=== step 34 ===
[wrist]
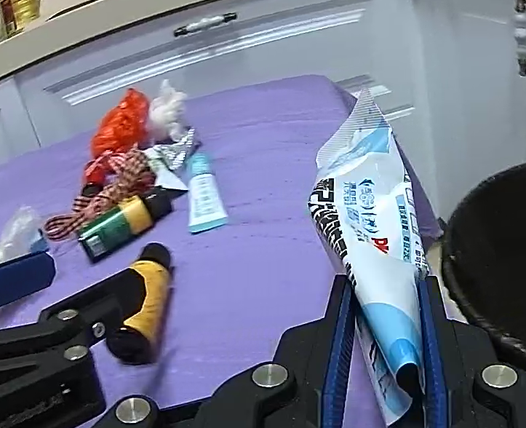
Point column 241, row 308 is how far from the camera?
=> 8 in.
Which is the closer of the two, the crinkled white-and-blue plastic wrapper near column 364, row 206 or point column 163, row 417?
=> Point column 163, row 417.
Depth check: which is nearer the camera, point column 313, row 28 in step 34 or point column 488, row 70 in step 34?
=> Point column 488, row 70 in step 34.
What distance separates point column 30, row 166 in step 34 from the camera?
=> 21 in.
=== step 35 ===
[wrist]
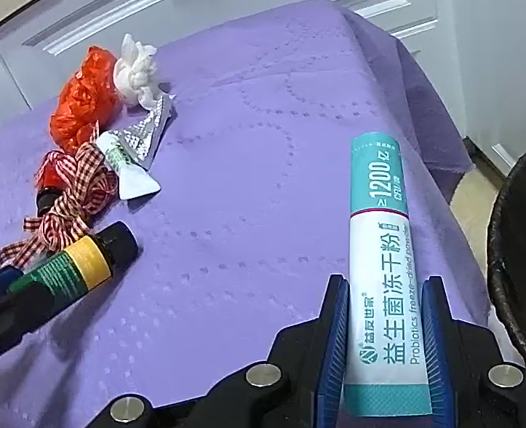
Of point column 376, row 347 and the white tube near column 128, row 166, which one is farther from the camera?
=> The white tube near column 128, row 166.
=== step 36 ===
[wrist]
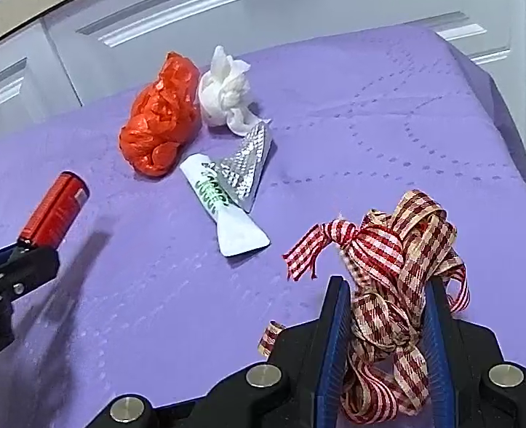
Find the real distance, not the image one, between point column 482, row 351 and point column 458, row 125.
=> 8 in.
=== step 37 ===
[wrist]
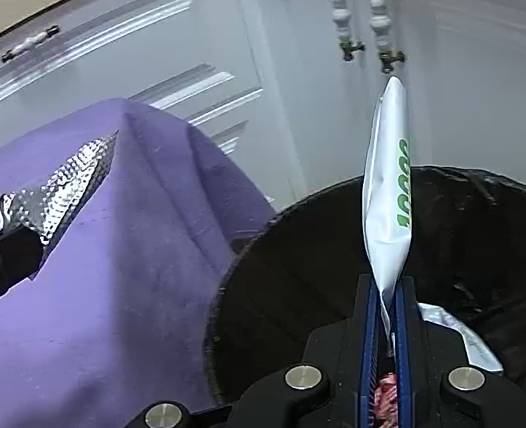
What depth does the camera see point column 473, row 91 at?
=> 15 in.
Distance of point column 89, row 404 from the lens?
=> 8 in.
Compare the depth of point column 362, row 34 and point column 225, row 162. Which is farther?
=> Point column 225, row 162.
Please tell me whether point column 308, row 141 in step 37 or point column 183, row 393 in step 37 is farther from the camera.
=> Point column 308, row 141 in step 37.
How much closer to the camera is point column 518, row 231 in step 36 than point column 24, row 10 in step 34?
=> 31 in.
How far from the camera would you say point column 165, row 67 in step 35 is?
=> 16 in.
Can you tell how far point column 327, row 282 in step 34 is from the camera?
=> 8 in.
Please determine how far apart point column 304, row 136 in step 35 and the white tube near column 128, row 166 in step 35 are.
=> 4 in.
